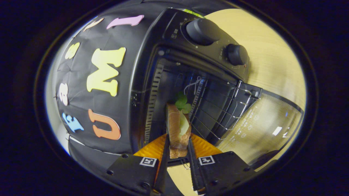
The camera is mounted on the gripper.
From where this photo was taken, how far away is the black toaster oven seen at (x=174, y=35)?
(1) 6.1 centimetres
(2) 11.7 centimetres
(1)
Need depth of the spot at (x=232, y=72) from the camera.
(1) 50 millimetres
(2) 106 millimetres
(2)
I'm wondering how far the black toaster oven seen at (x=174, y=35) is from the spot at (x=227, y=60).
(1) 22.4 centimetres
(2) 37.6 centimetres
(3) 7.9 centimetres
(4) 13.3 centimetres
(3)
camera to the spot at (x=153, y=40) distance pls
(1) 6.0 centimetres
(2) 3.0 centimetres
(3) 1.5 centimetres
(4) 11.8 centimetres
(1)
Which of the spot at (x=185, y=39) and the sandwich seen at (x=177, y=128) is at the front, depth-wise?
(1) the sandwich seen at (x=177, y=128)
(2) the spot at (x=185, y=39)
(2)
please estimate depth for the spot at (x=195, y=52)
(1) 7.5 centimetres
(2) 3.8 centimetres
(1)
